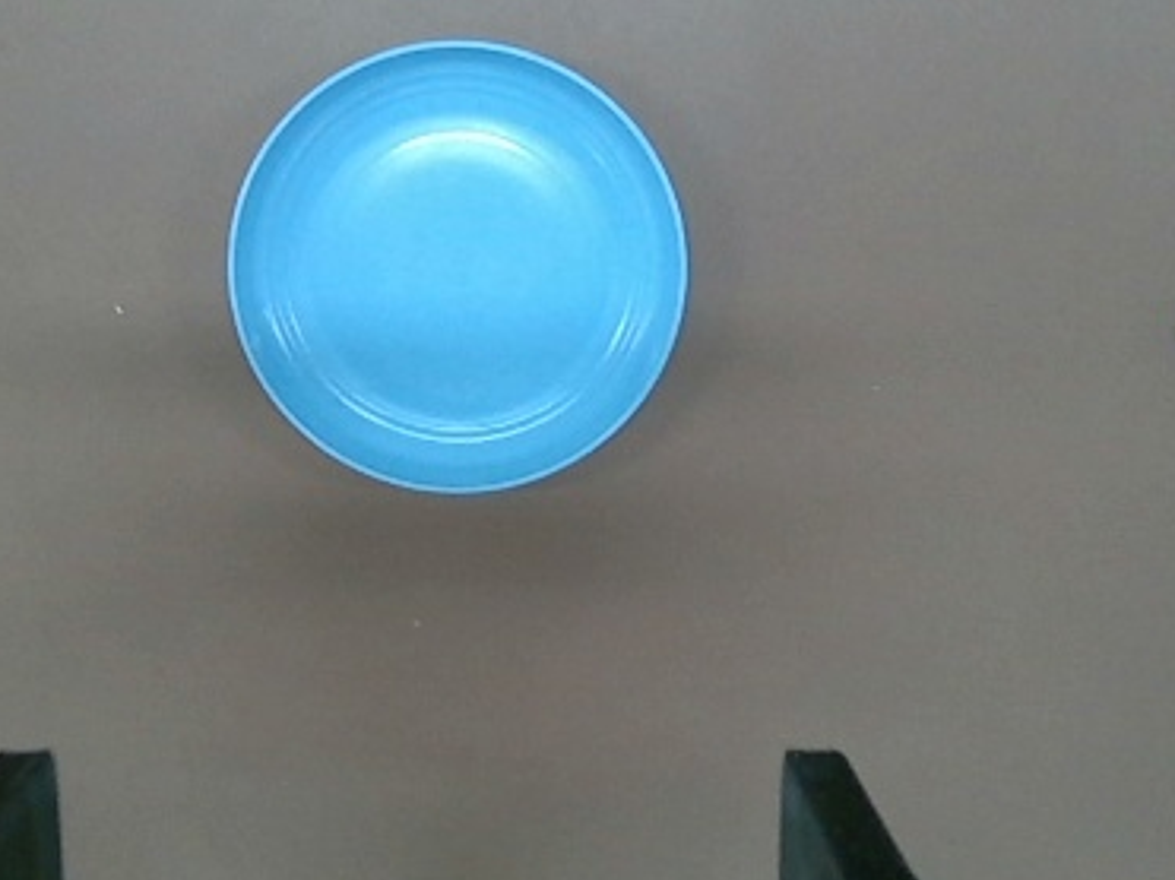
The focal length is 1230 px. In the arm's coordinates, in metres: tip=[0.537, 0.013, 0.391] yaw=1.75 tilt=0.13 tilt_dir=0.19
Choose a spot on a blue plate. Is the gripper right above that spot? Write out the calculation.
Blue plate: at (460, 245)
Spot straight below the gripper: (475, 263)
Offset right in the picture ≈ -0.007 m
Offset up in the picture ≈ 0.007 m
Picture right, in the arm's axes = (cos(yaw), sin(yaw)) = (cos(1.75), sin(1.75)) = (-0.178, 0.984)
Picture up, in the arm's axes = (-sin(yaw), cos(yaw)) = (-0.984, -0.178)
Move = offset right · picture right + offset up · picture up = -0.007 · (-0.178, 0.984) + 0.007 · (-0.984, -0.178) = (-0.006, -0.008) m
Goal = tip + move = (0.537, 0.013) + (-0.006, -0.008) = (0.531, 0.005) m
Length of the move = √((-0.006)² + (-0.008)²) = 0.010 m
Lined up (within 0.02 m)? 0.010 < 0.02, so yes
